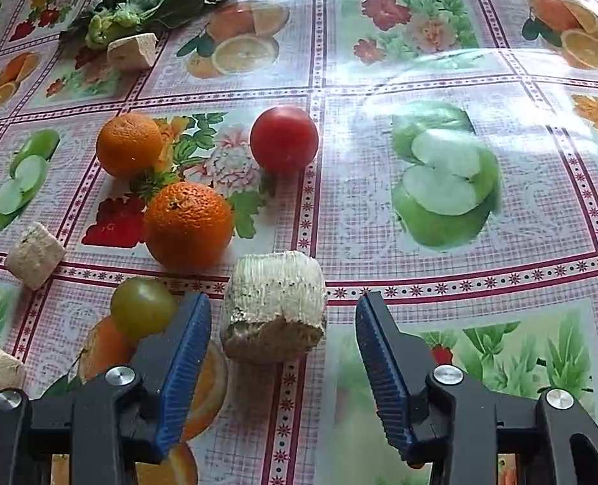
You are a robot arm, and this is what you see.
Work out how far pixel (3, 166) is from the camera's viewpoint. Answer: It's roughly 219 millimetres from the lens.
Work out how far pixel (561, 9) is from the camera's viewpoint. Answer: It's roughly 213 millimetres from the lens.
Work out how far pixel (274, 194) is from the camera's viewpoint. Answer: It's roughly 179 millimetres from the lens.
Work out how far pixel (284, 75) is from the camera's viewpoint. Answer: It's roughly 225 millimetres from the lens.
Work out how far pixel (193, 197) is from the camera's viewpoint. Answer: It's roughly 144 millimetres from the lens.
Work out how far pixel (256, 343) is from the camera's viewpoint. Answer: It's roughly 119 millimetres from the lens.
